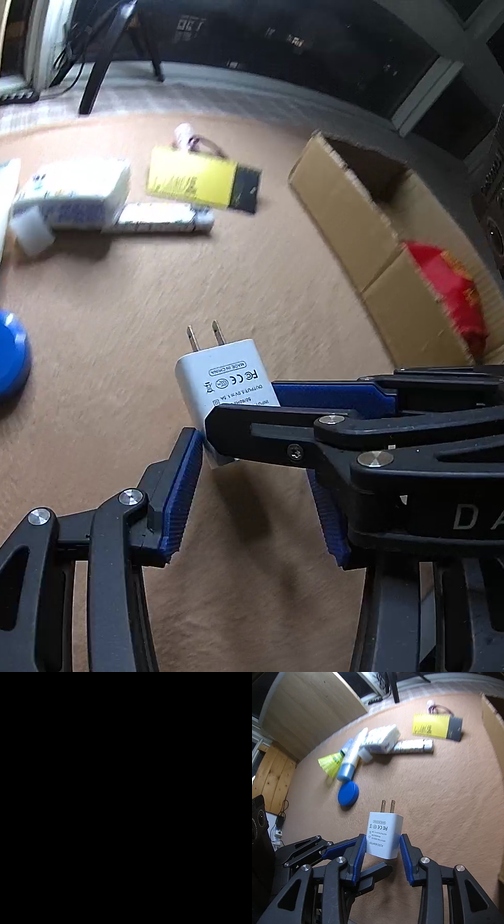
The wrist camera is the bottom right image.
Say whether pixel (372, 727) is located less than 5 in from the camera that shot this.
nope
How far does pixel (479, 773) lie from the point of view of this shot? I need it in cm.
It's roughly 11.6 cm from the lens.
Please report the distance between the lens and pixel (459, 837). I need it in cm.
Its depth is about 11.1 cm.
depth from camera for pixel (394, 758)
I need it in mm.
That's 205 mm.
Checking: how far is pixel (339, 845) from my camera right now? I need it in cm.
It's about 12.2 cm away.
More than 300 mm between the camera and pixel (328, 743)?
yep
